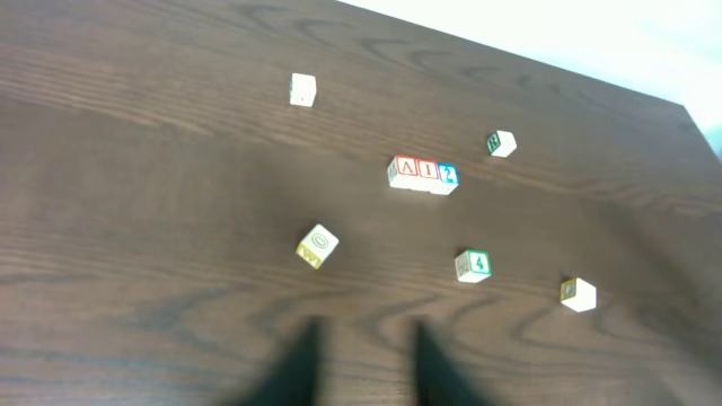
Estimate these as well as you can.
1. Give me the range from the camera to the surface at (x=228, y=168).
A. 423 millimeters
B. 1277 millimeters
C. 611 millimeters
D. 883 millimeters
A
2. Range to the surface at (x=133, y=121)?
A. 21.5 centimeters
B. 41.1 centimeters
B
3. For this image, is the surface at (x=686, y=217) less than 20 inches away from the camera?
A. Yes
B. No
B
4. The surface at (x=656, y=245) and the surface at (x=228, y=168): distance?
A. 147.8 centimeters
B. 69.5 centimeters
B
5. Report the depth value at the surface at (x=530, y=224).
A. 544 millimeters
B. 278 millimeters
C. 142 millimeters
A
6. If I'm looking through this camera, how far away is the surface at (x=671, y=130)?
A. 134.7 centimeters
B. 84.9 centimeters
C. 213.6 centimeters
B
